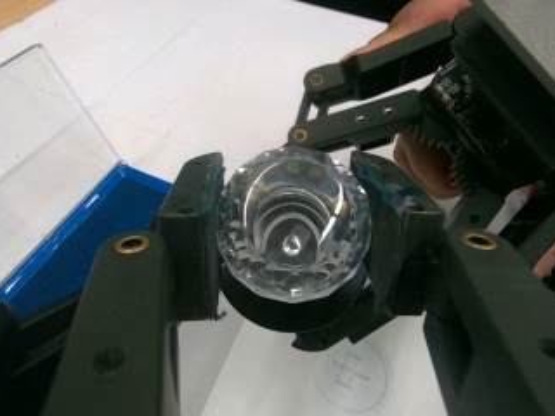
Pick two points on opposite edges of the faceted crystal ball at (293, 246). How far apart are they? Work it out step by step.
Actual size: about 3.8 cm
Edge pixels: (293, 148), (293, 302)
Size in the image = 302 - 148 = 154 px
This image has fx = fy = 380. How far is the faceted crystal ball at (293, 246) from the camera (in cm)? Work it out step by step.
Depth = focal length * actual size / size in the image = 380 * 3.8 / 154 = 9.4 cm
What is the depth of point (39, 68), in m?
0.202
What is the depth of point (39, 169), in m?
0.267
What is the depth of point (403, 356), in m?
0.207
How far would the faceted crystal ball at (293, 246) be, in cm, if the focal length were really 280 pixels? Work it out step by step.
Depth = focal length * actual size / size in the image = 280 * 3.8 / 154 = 6.9 cm
